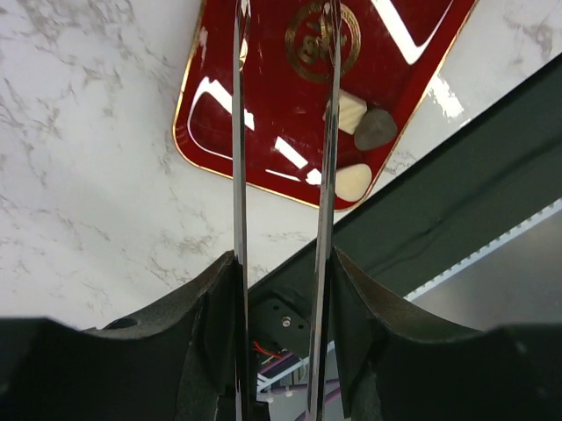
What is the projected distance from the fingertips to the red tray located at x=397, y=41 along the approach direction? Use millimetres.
174
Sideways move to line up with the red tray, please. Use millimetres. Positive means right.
83
